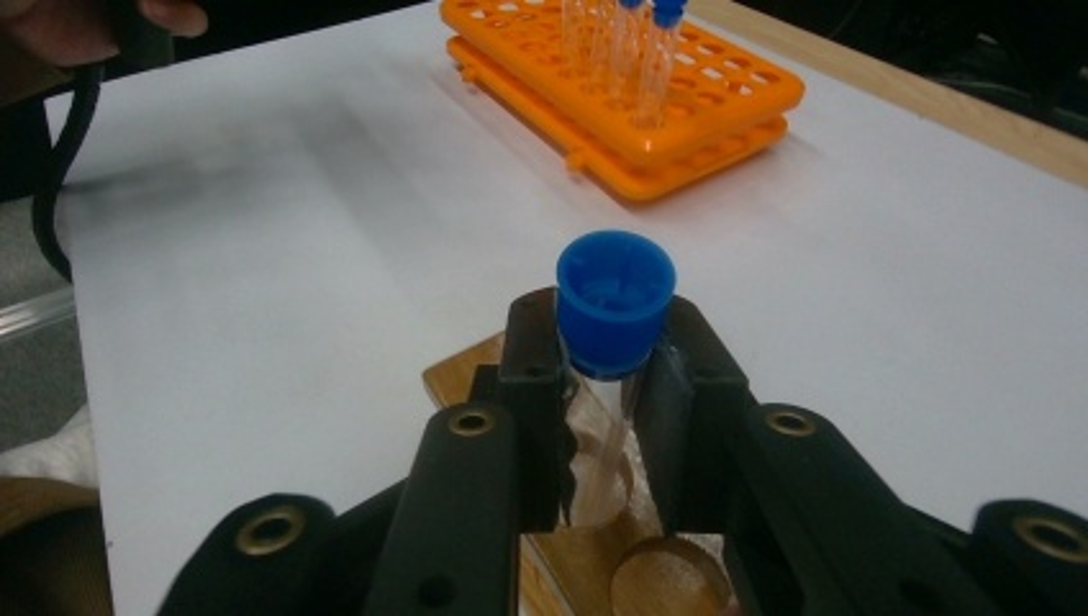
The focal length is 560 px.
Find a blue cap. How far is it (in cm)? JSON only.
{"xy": [614, 286], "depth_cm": 8.6}
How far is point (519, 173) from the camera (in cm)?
34.4
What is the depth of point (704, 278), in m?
0.280
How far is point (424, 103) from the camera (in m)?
0.404
